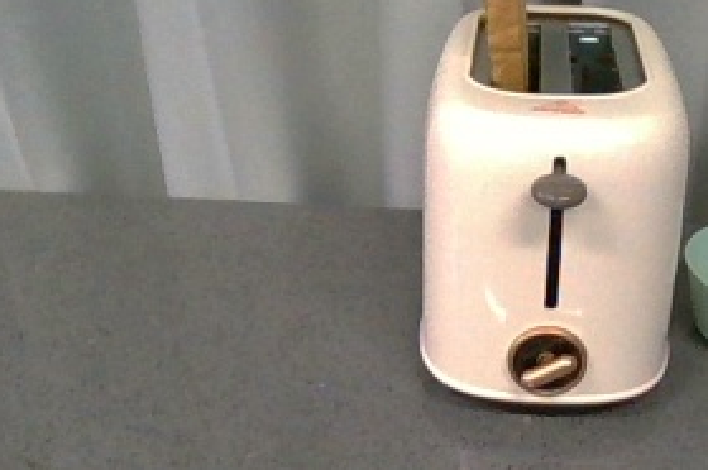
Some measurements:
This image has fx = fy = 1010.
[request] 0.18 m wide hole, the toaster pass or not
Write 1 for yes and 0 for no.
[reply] 1
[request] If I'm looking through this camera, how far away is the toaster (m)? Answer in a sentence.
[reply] From where the picture was taken, the toaster is about 0.445 m away.
